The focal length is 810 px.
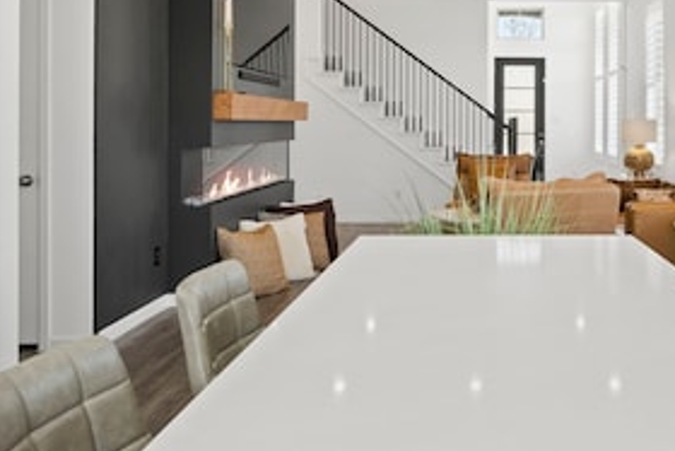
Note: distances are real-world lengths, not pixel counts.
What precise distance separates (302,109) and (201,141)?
216 centimetres

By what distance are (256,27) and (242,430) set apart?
566 cm

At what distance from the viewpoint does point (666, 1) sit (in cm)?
775

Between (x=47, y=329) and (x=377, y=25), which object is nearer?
(x=47, y=329)

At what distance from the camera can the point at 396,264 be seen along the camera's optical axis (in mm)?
1838

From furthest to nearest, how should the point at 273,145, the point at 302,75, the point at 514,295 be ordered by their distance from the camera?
1. the point at 302,75
2. the point at 273,145
3. the point at 514,295

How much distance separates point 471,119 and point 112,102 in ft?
21.3

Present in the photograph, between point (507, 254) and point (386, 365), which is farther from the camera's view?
point (507, 254)

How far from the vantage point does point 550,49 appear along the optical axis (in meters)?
11.9

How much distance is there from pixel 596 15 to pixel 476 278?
36.2ft

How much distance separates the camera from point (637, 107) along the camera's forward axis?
936 cm

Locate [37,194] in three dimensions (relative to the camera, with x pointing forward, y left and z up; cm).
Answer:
(448, 147, 19)

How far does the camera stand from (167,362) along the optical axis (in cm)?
438

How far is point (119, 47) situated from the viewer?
4.69 metres

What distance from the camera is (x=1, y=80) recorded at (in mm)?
2374

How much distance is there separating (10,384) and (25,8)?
3483 mm

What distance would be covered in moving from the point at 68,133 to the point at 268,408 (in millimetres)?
3749

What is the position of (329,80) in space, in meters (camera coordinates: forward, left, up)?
(9.61, 0.08, 1.71)

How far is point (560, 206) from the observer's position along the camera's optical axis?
472 centimetres

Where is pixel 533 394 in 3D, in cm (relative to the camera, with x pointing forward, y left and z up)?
(96, -23, -20)

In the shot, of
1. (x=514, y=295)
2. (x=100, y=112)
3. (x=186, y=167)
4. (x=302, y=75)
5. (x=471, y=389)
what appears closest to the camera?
(x=471, y=389)

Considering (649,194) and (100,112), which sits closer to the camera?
(100,112)

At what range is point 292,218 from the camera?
600cm
